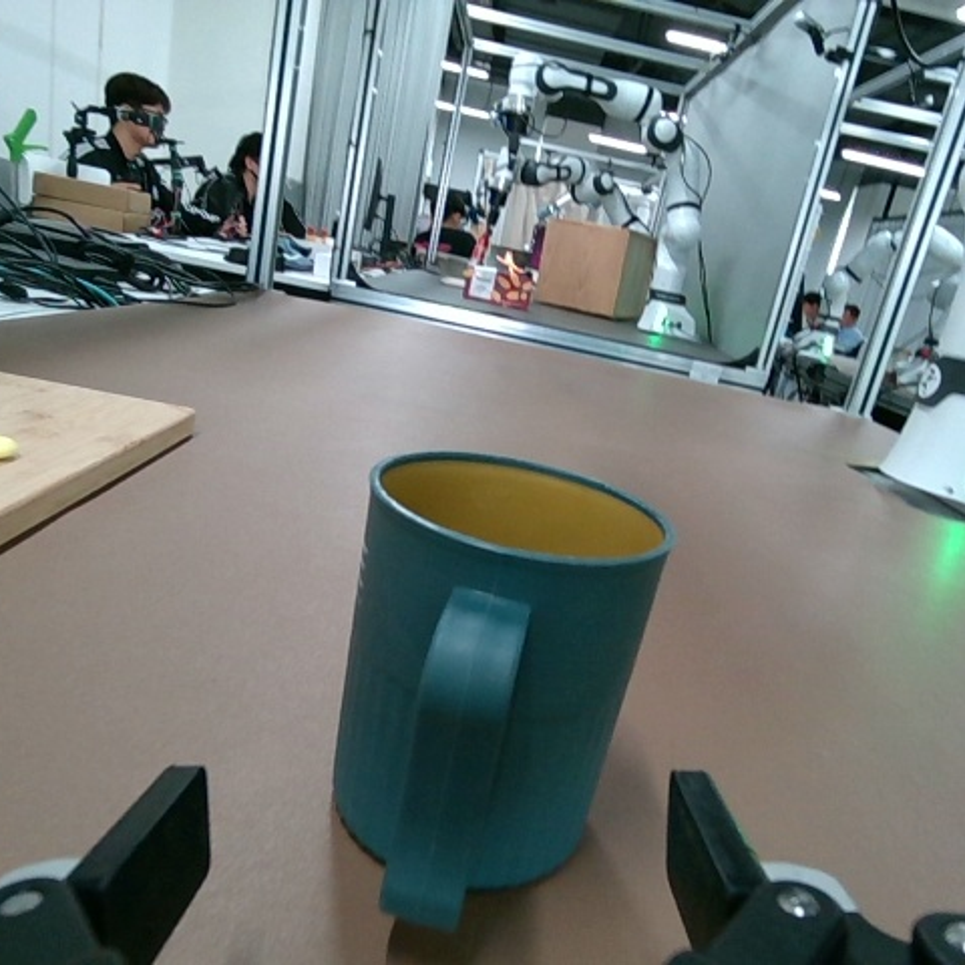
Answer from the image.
Question: In reach or out of reach: with a 6 cm straight-line reach from the fingertips, is the dark teal cup within reach?
Answer: yes

Question: In the camera frame, which vertical direction should the end effector take to avoid the handle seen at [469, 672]: down or up?
Answer: down

